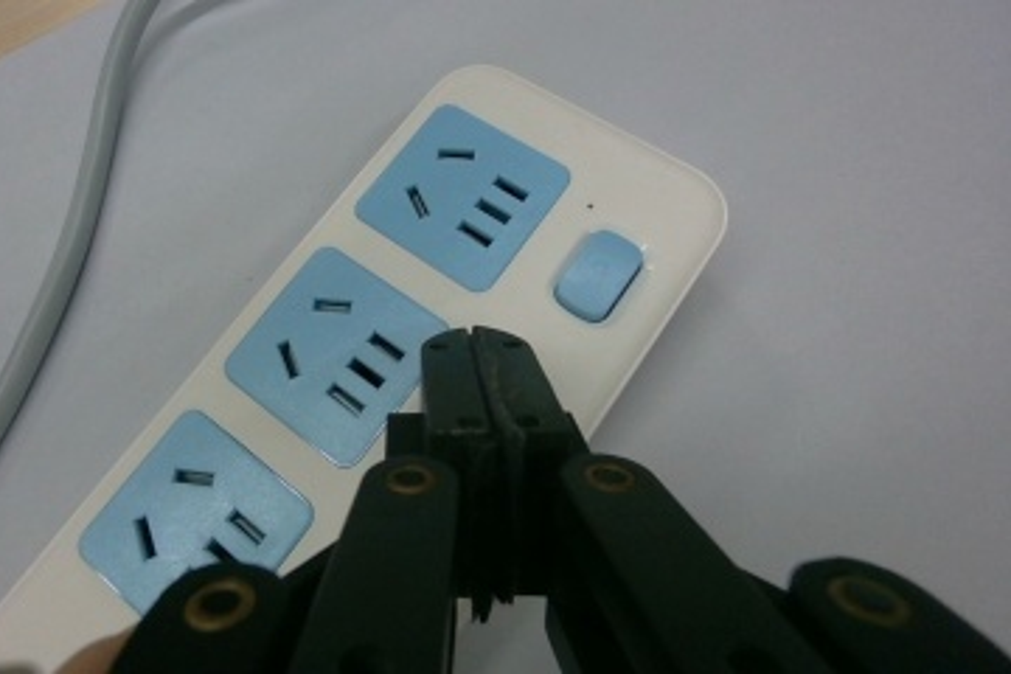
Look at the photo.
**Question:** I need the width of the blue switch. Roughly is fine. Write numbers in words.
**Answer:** One centimetre

